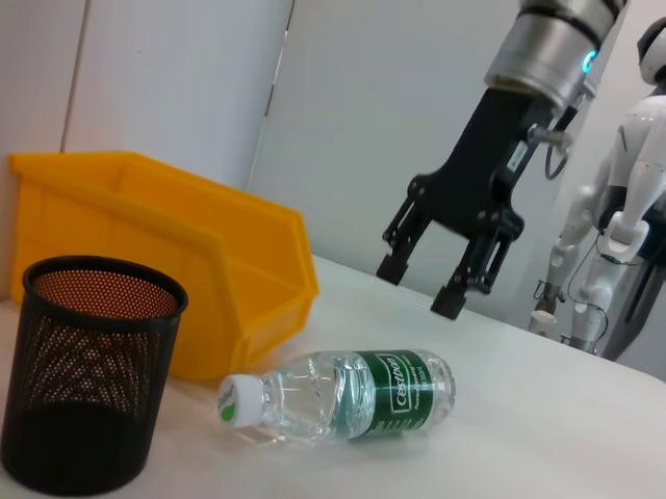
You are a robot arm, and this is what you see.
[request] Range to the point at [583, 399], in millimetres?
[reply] Close to 649 mm.
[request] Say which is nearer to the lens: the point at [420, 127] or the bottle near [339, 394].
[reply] Looks like the bottle near [339, 394].
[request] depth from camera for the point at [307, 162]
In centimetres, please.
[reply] The camera is 88.9 cm from the point at [307, 162].
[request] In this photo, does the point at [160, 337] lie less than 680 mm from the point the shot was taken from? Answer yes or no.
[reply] Yes.
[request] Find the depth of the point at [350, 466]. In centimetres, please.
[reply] The depth is 42.6 cm.
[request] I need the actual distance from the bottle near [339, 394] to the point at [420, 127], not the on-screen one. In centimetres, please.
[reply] It's about 50.1 cm.
